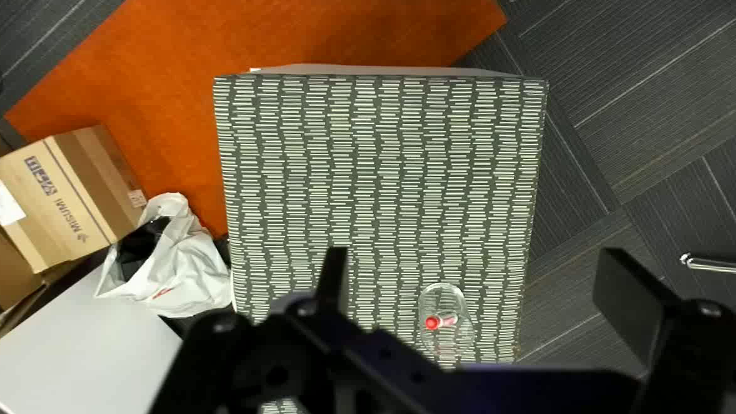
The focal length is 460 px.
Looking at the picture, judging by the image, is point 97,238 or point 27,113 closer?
point 97,238

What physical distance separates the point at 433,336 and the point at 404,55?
0.733 meters

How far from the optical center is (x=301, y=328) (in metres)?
0.109

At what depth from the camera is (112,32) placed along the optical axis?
3.909ft

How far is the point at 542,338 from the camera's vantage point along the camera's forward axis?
143.1 cm

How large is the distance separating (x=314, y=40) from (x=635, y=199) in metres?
0.985

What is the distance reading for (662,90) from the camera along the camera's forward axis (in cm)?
117.7

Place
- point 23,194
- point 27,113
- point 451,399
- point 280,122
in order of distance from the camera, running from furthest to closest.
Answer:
point 27,113, point 23,194, point 280,122, point 451,399

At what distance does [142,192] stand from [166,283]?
0.940 feet

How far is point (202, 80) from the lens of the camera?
1219 mm

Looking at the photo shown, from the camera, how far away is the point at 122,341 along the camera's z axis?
47.96 inches

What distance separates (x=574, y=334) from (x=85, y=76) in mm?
1580

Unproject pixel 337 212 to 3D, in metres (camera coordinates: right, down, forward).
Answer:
(-0.047, 0.009, 0.707)

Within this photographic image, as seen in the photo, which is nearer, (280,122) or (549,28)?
(280,122)

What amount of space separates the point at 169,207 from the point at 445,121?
0.895 metres

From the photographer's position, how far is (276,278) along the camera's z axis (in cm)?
74.6

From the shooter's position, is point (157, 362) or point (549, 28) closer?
point (549, 28)

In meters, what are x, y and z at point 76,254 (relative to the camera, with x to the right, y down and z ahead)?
(-0.721, 0.119, 1.164)

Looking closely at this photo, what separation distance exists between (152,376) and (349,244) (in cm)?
84.1

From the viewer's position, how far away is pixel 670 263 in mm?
1326

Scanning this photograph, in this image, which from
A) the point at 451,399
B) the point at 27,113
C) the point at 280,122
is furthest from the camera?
the point at 27,113

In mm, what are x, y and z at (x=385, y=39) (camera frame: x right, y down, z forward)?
(45, -426, 1169)

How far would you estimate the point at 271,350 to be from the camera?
0.367ft
